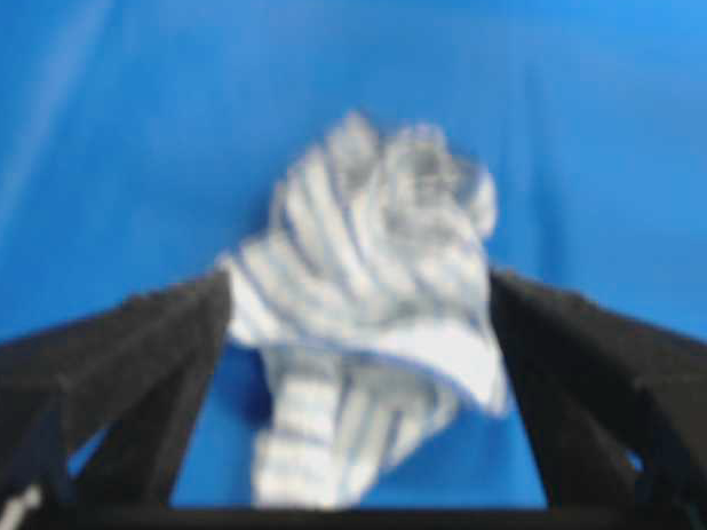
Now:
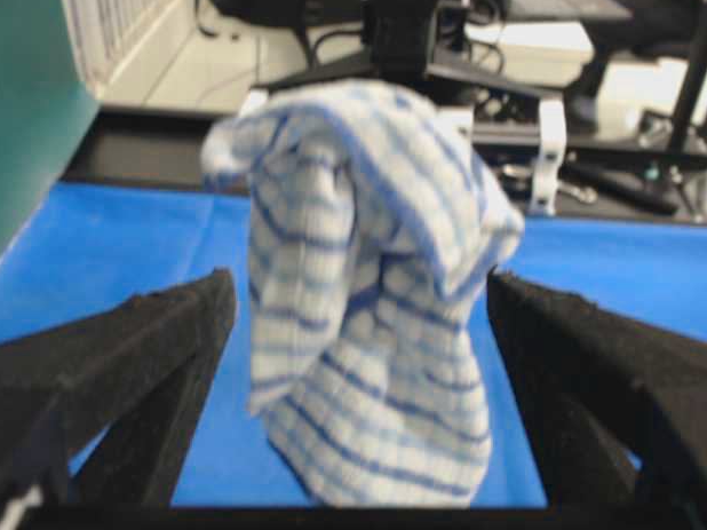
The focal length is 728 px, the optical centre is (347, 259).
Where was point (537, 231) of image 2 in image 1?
out of view
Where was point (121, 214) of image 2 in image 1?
out of view
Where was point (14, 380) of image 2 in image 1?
on the gripper
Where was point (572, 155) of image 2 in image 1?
out of view
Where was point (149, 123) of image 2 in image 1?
out of view
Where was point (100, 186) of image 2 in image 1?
out of view
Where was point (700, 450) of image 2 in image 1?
on the gripper
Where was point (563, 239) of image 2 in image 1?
out of view
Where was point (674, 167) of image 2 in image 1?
out of view
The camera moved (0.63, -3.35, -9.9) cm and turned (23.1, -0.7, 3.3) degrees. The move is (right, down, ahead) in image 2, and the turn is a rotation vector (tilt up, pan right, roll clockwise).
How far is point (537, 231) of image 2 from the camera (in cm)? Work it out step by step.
In image 1: out of view, so can't triangulate
Estimated depth ≈ 75.1 cm
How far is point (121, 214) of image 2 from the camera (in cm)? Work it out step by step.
In image 1: out of view, so can't triangulate
Estimated depth ≈ 75.1 cm
